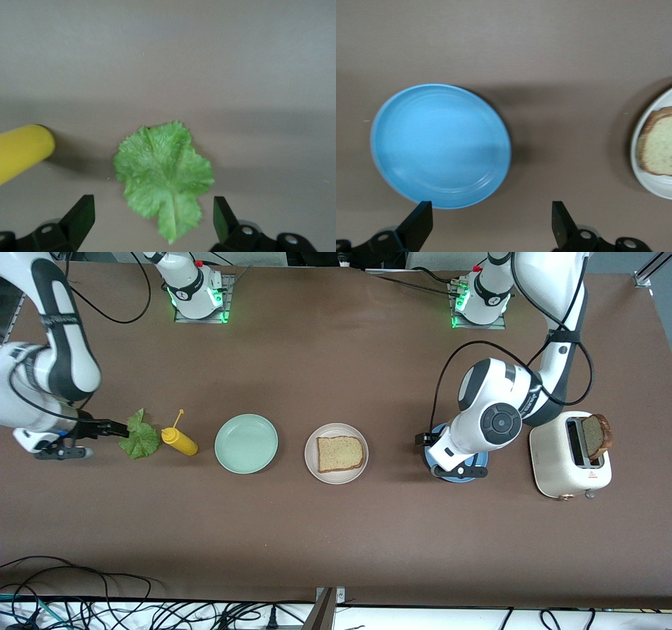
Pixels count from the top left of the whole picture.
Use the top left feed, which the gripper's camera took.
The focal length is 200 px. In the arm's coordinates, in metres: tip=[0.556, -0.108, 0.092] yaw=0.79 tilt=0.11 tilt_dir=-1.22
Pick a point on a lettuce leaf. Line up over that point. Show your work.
Lettuce leaf: pixel (163, 178)
Spot straight below the gripper: (163, 160)
Offset right in the image ≈ 0.001 m
Offset up in the image ≈ -0.025 m
Image right, in the arm's axes = (cos(yaw), sin(yaw)) = (cos(0.79), sin(0.79)) = (0.704, 0.710)
Image up, in the arm's axes = (-sin(yaw), cos(yaw)) = (-0.710, 0.704)
Move = offset right × image right + offset up × image up = 0.001 × (0.704, 0.710) + (-0.025) × (-0.710, 0.704) = (0.018, -0.017) m
Target = tip + move = (0.556, -0.108) + (0.018, -0.017) = (0.574, -0.125) m
Length of the move = √(0.018² + (-0.017)²) = 0.025 m
Lined up before moving (within 0.02 m)? 0.025 ≥ 0.02, so no
